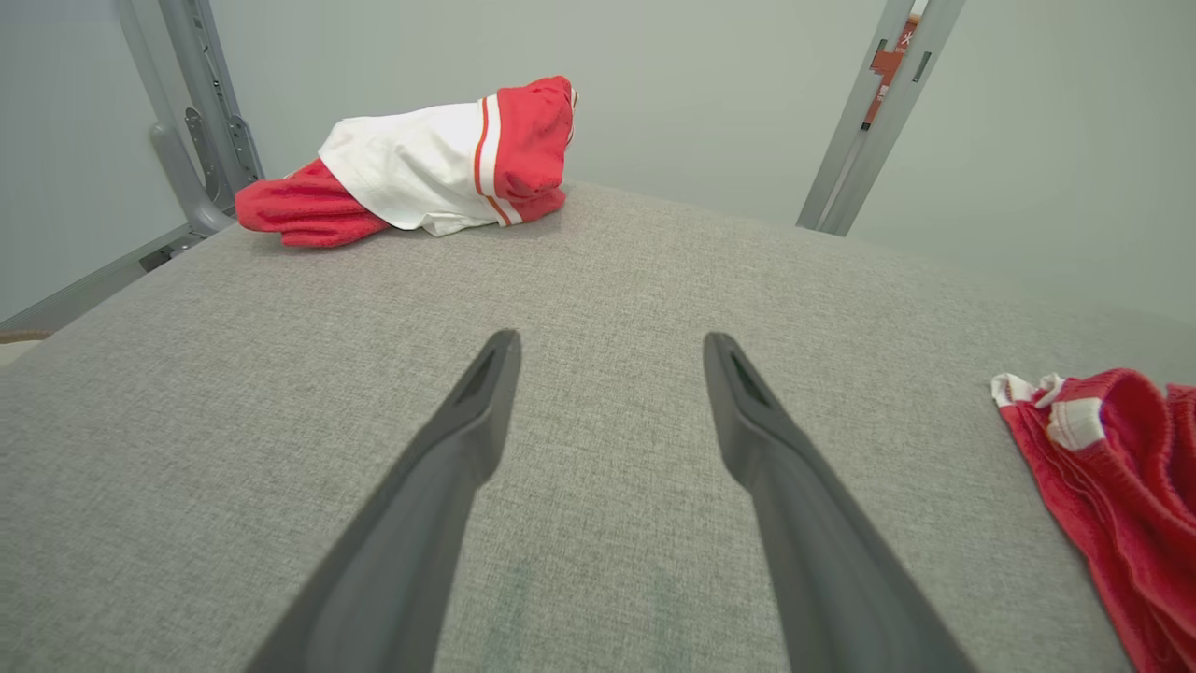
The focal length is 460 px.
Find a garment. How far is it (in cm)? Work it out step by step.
Location: (446, 169)
Edge pixels: (238, 210), (568, 143)
Size in pixels = √((568 − 238)² + (210 − 143)²) = 337 px
Real size ≈ 21.8 cm
Depth = focal length × real size ÷ size in pixels = 460 × 21.8 ÷ 337 = 29.8 cm
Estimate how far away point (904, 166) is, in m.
0.618
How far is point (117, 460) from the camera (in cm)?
16.9
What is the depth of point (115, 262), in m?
0.663
